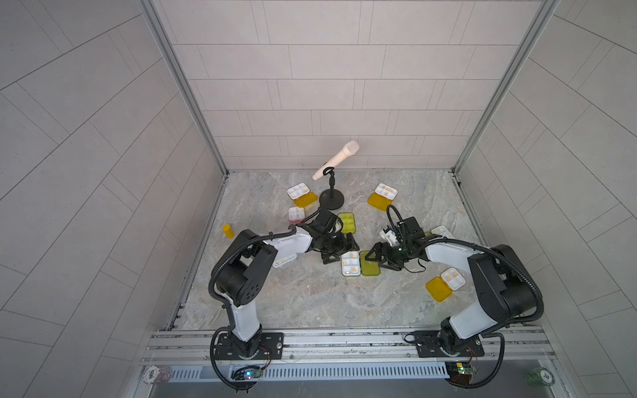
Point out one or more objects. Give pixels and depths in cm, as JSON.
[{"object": "yellow pillbox left edge", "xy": [230, 231], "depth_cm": 98.7}, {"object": "beige microphone", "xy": [352, 147], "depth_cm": 87.3}, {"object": "black microphone stand", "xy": [332, 199], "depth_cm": 109.9}]
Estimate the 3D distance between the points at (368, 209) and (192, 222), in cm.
72.5
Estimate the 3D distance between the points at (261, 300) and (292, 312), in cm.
11.2
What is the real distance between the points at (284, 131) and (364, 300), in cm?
76.4
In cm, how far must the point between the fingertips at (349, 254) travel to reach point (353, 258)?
4.0
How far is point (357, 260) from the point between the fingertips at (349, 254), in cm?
4.5
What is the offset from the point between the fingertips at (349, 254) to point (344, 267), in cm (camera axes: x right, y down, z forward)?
-1.8, 4.8, 0.2
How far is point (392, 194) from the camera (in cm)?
111.6
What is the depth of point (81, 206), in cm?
55.1
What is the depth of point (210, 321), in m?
0.78
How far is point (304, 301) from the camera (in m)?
0.83
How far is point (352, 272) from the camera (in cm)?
89.1
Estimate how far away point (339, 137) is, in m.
1.10
